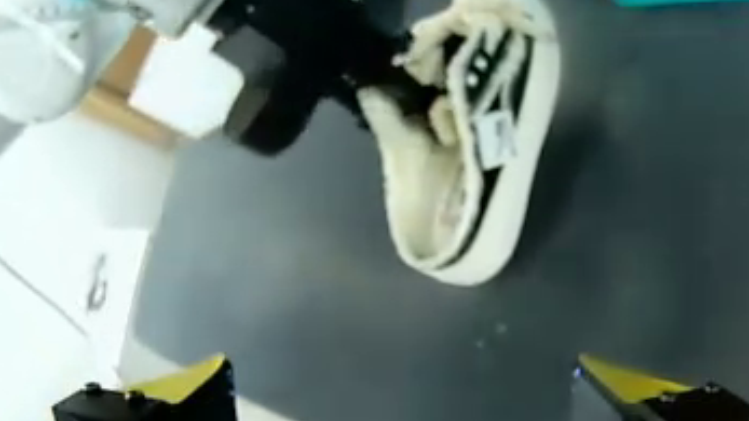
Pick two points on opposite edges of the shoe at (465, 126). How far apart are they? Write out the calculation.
Real size ≈ 12.6 cm
Edge pixels: (360, 99), (541, 147)
Apparent size = √((541 − 360)² + (147 − 99)²) = 187 px
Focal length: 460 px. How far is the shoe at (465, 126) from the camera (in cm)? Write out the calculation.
Depth = focal length × real size / apparent size = 460 × 12.6 / 187 = 31.0 cm
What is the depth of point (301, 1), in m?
0.24
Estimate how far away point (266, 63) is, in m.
0.25
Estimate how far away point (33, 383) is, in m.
1.04
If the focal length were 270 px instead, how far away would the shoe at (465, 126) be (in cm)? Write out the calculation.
Depth = focal length × real size / apparent size = 270 × 12.6 / 187 = 18.2 cm
